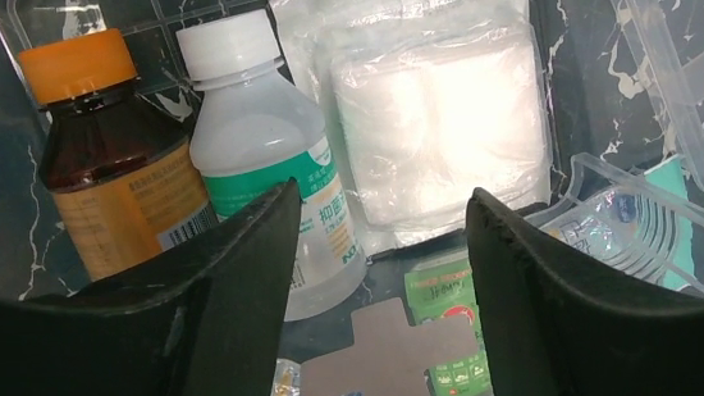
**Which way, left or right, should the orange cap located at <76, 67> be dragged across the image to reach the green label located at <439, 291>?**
Right.

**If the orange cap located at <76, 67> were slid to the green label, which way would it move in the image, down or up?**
Down.

